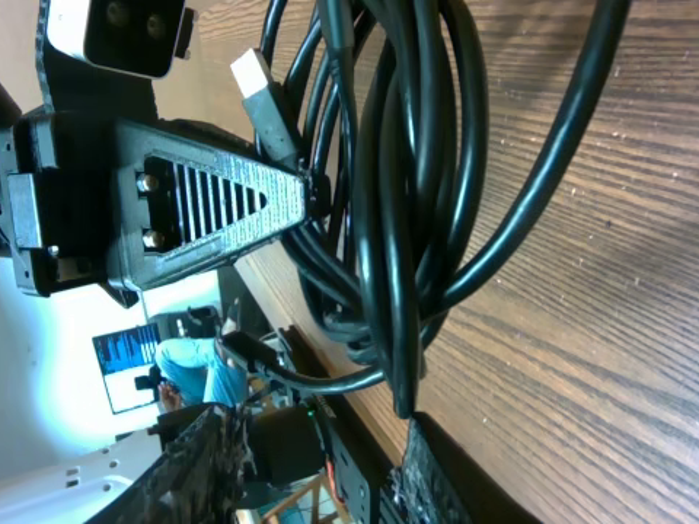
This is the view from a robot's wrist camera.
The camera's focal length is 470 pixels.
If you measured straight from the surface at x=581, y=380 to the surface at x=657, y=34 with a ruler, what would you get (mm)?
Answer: about 127 mm
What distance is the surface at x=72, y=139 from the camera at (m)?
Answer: about 0.160 m
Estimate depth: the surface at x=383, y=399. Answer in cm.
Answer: about 37.2 cm
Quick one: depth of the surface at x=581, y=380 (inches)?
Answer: about 7.7 in
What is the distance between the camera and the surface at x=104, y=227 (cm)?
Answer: about 17.9 cm
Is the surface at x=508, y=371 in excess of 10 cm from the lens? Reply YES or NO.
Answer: YES
